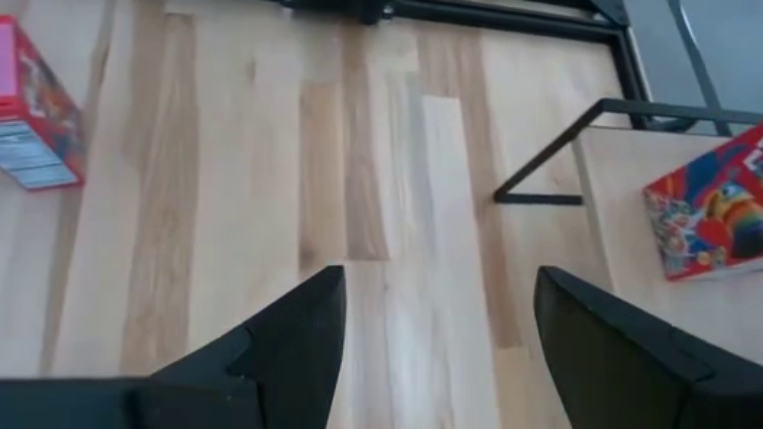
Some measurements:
(1) How far are you from the red box near (3, 103)? Measure from the fingertips.
Solution: approximately 31.8 cm
